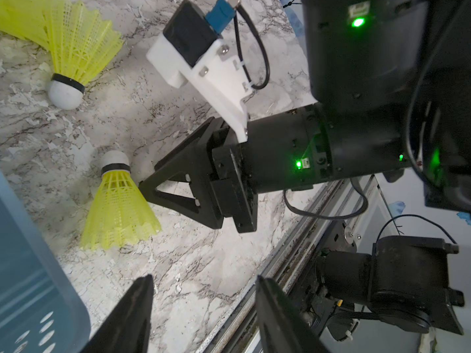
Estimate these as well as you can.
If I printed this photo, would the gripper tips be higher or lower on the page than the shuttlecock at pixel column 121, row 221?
Lower.
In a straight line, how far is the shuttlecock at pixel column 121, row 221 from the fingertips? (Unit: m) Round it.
About 0.10 metres.
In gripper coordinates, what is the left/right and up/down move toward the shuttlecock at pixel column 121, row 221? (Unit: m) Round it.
Left 0.06 metres; down 0.03 metres.
